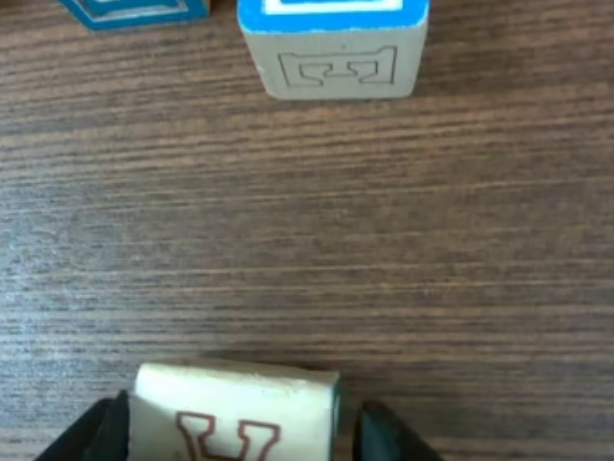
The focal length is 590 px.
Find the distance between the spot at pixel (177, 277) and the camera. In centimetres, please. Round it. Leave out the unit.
12
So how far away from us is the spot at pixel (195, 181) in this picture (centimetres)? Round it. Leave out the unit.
12
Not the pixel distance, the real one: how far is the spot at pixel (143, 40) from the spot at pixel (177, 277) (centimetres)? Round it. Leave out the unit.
6
